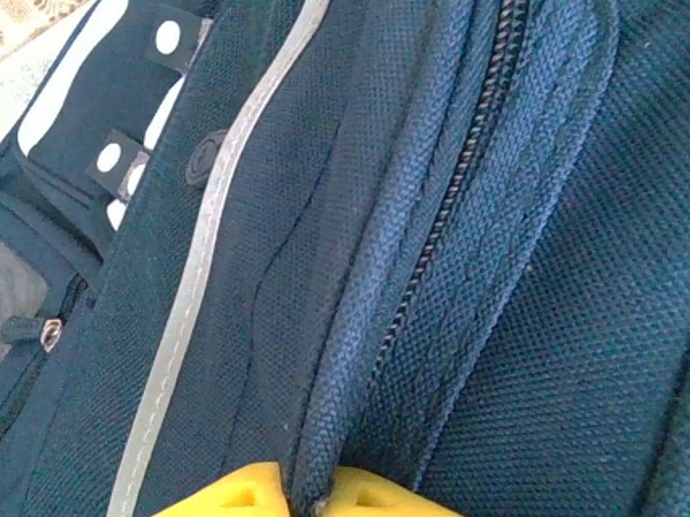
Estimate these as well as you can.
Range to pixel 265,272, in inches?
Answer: Approximately 4.5 inches
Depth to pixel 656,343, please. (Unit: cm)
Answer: Approximately 8.0 centimetres
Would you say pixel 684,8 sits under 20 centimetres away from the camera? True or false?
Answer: True
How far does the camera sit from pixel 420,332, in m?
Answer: Approximately 0.090 metres
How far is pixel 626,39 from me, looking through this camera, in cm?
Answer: Approximately 9.7 centimetres
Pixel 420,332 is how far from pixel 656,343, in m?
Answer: Approximately 0.029 metres
